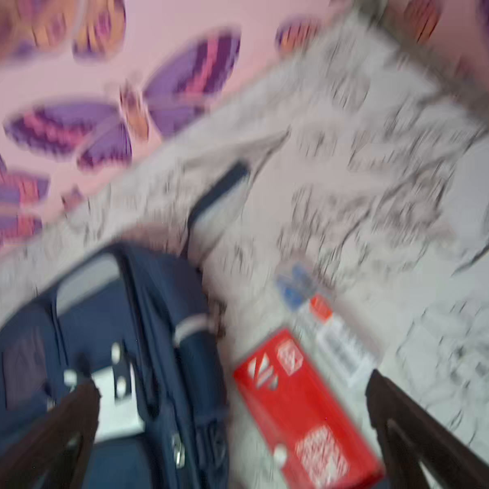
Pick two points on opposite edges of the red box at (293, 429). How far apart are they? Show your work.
Real size ~ 7.8 cm
Edges: (268, 448), (335, 401)
Apparent size = sqrt((335 - 268)**2 + (448 - 401)**2) = 82 px
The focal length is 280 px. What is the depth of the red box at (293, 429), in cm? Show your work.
Distance = focal length * real size / apparent size = 280 * 7.8 / 82 = 26.6 cm
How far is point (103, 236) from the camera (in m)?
0.477
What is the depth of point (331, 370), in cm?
26.7
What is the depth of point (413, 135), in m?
0.320
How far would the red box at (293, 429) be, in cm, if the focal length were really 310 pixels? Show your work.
Distance = focal length * real size / apparent size = 310 * 7.8 / 82 = 29.5 cm
